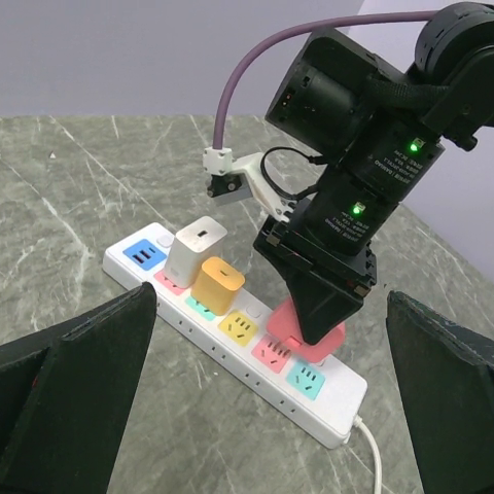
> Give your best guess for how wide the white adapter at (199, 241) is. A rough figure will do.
~4 centimeters.
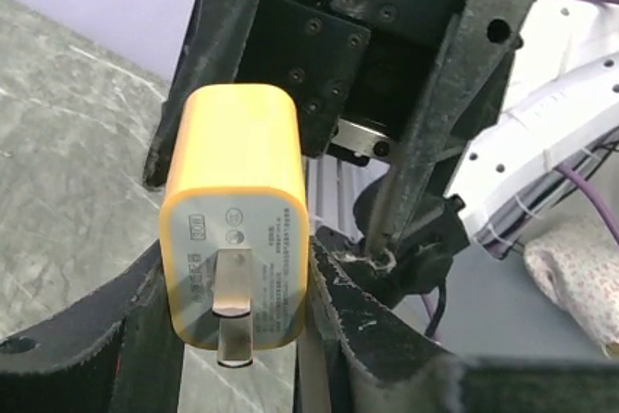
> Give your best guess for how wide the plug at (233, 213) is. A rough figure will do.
~3 centimeters.
